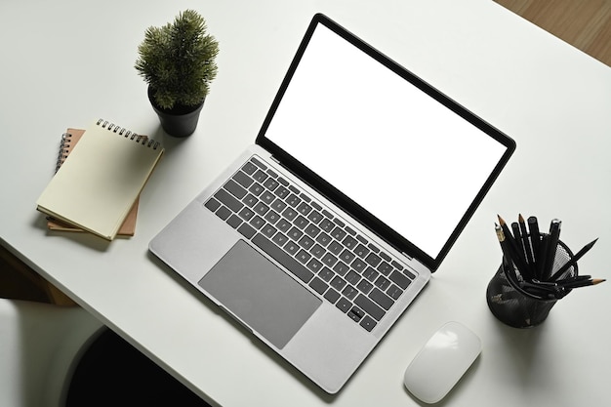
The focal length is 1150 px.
[request] How broad is the laptop seen at (337,204)?
[reply] 0.33 m
[request] Does a 0.06 m opening suffice to grasp the pencil holder across its width?
[reply] nope
[request] what's the real distance the brown notebook seen at (61,157) to the pencil holder seen at (521,299)
[reply] 0.54 m
[request] In this image, is the brown notebook seen at (61,157) narrower than 0.07 m?
[reply] nope
[request] The cream colored notebook seen at (101,179): how wide?
[reply] 0.09 m
[request] Any idea how wide the white wireless mouse is?
[reply] 0.05 m
[request] Please tell me how long the cream colored notebook seen at (101,179) is.
[reply] 0.13 m
